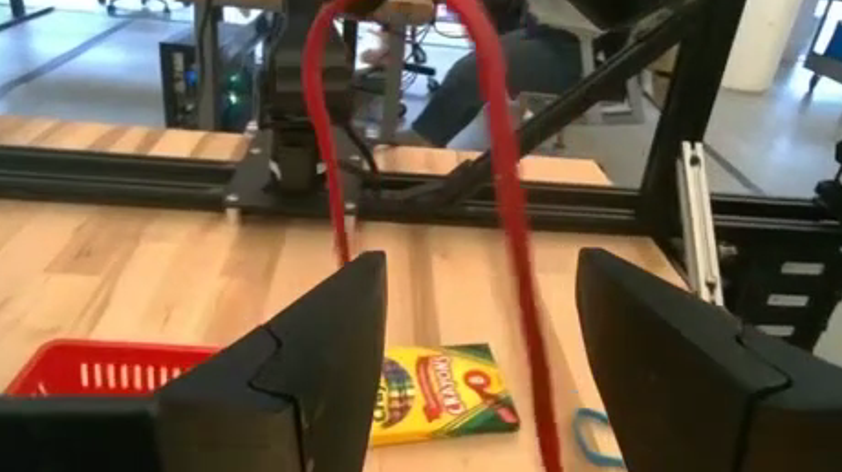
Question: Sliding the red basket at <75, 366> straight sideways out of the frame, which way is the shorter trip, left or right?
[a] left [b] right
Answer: a

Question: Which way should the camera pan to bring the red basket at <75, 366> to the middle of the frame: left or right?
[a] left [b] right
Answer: a

